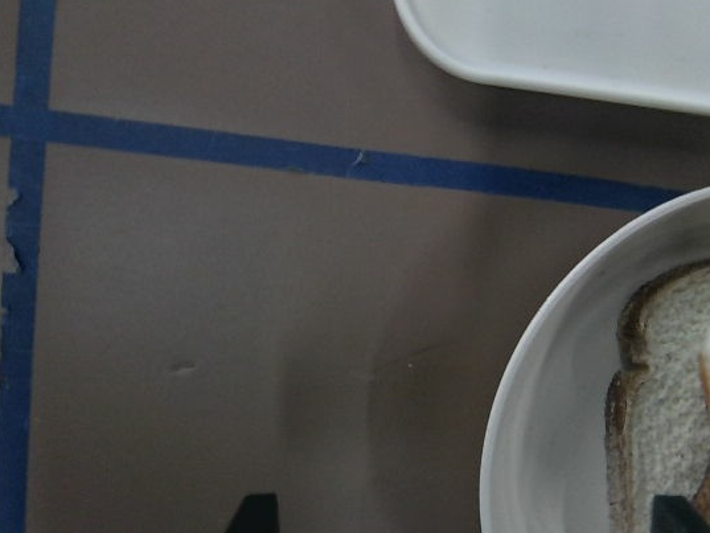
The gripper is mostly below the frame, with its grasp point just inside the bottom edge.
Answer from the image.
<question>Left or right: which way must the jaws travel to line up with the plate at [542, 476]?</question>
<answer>Right, that's it.</answer>
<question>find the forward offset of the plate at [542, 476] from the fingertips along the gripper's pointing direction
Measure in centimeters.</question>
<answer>It's 5.6 cm.</answer>
